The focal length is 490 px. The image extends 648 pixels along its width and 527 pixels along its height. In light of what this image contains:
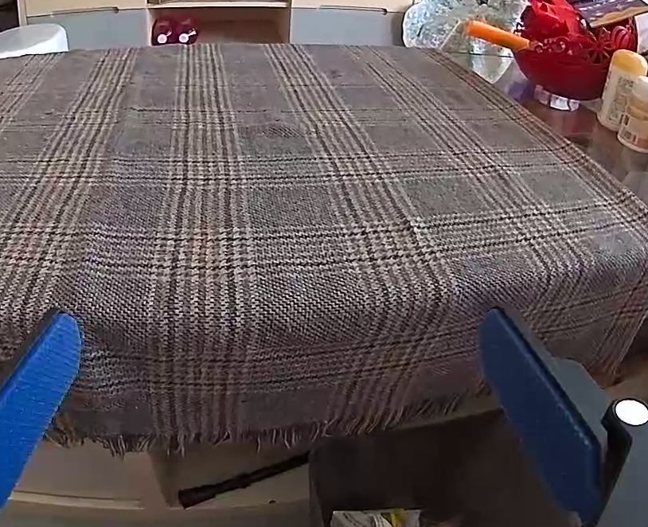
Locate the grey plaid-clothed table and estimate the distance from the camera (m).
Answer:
(186, 202), 0.338 m

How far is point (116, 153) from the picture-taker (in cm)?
38.2

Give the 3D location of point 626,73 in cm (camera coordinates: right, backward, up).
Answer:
(38.4, -49.2, 21.3)

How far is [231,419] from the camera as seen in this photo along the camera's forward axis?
326mm

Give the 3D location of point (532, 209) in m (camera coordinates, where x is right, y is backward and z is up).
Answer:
(0.170, -0.372, 0.038)

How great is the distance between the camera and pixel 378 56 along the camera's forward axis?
26.22 inches

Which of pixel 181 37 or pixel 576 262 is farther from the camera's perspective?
pixel 181 37

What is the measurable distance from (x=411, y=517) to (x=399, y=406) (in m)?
0.199

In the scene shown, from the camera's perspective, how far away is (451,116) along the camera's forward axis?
51.0 centimetres

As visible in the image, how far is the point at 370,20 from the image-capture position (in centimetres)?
159.8

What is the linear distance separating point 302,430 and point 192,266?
0.158 metres

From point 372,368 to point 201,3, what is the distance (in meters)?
1.560

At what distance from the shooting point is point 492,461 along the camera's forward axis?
0.415m

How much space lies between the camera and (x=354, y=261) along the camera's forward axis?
306mm

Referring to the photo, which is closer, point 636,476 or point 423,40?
point 636,476

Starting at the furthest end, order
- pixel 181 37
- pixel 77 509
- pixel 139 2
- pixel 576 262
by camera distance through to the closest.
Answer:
pixel 181 37, pixel 139 2, pixel 77 509, pixel 576 262

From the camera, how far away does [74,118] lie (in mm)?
428

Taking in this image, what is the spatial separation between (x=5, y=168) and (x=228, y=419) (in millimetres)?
274
